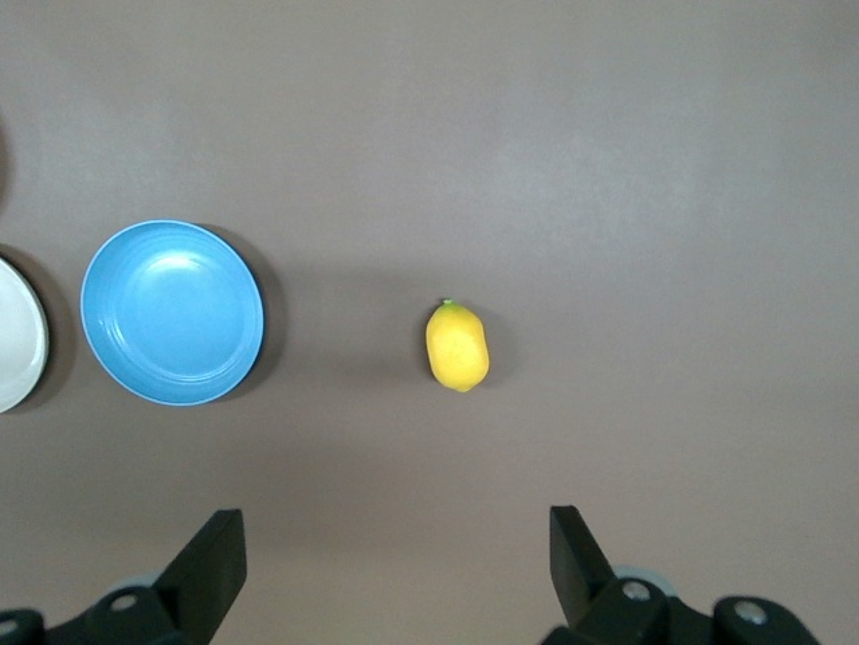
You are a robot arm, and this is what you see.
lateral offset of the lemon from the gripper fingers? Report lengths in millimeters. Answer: Right by 38 millimetres
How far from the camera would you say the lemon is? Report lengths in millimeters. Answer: Around 492 millimetres
